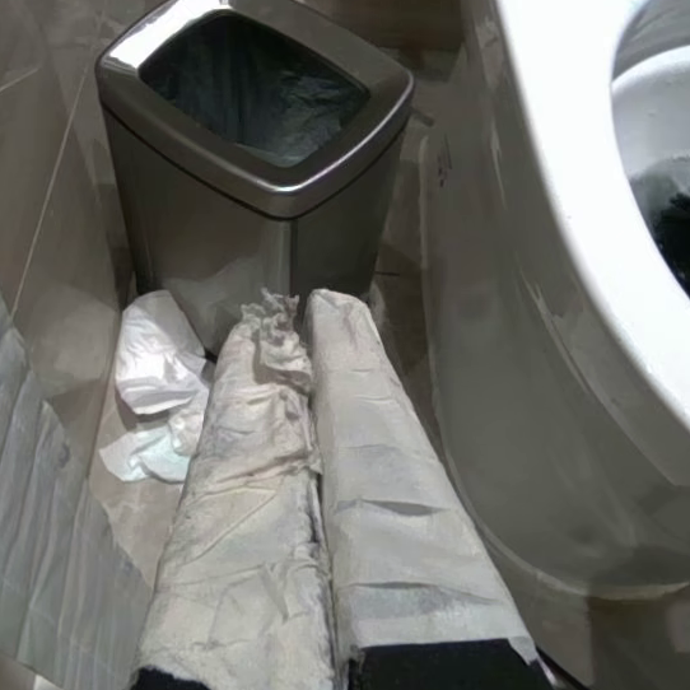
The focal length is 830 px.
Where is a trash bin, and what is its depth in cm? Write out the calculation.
Location: (252, 99)
Endpoints: (118, 183), (404, 125)
Size in the image = sqrt((404 - 118)**2 + (183 - 125)**2) = 292 px
Real size ~ 25.4 cm
Depth = focal length * real size / size in the image = 830 * 25.4 / 292 = 72.2 cm
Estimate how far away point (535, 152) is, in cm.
45.0
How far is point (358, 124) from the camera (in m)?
0.64
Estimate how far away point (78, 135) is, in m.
0.68
